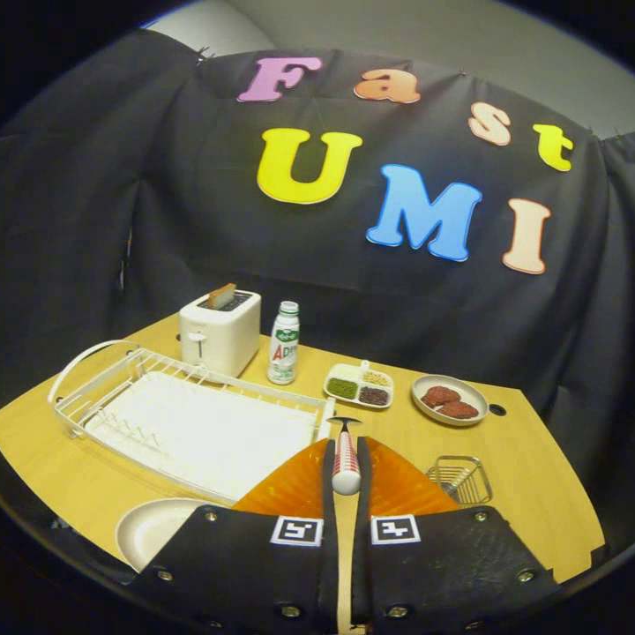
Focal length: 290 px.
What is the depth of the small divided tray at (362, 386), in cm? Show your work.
True size ≈ 15.9 cm
Opposite edges: (328, 374), (393, 390)
Apparent size = √((393 − 328)² + (390 − 374)²) = 67 px
Distance = focal length × true size ÷ apparent size = 290 × 15.9 ÷ 67 = 68.8 cm
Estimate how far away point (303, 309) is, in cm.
93.0
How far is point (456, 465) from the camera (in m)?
0.451
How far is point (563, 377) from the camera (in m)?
0.879
